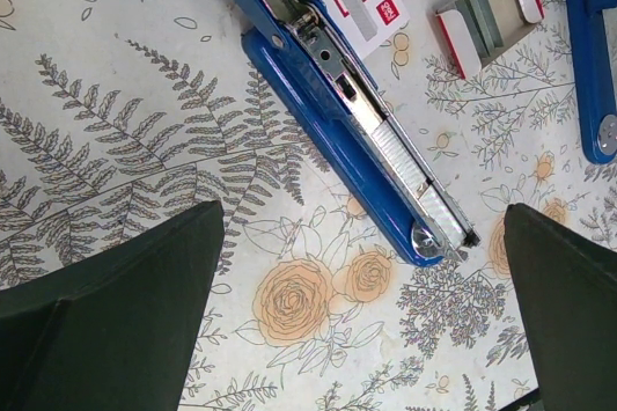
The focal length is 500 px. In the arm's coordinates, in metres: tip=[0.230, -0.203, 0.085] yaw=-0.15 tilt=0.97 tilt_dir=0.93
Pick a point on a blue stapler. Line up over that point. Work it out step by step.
Blue stapler: at (299, 51)
Going straight down, the gripper lands at: (263, 182)
Gap right in the picture ≈ 0.003 m
Gap up in the picture ≈ 0.053 m
Picture right, in the arm's axes = (cos(yaw), sin(yaw)) = (cos(-0.15), sin(-0.15)) = (0.989, -0.149)
Picture up, in the arm's axes = (-sin(yaw), cos(yaw)) = (0.149, 0.989)
Move = gap right × picture right + gap up × picture up = 0.003 × (0.989, -0.149) + 0.053 × (0.149, 0.989) = (0.011, 0.052) m
Goal = tip + move = (0.230, -0.203) + (0.011, 0.052) = (0.241, -0.151) m
Distance to move = √(0.011² + 0.052²) = 0.053 m
Lined up to begin with (within 0.02 m)? 0.053 ≥ 0.02, so no
